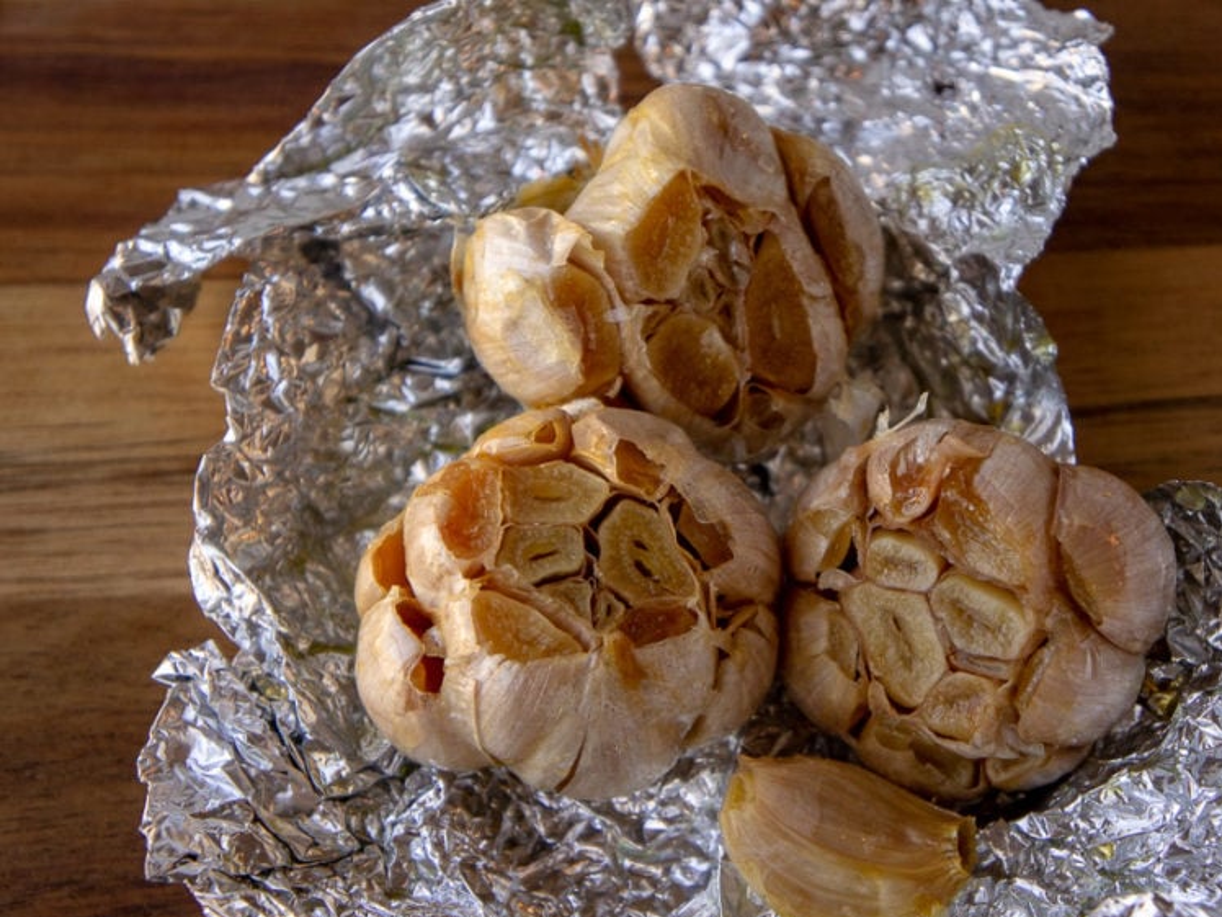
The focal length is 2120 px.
Depth estimate for the single garlic clove at (845, 850), please. A rough figure will do.
Answer:
about 27cm
Distance of the spot at pixel (1100, 630) from the lens? A rough figure will do.
Answer:
about 27cm
How far off is the spot at pixel (664, 170) from whoever took this picture? A rough figure will do.
Answer:
about 28cm
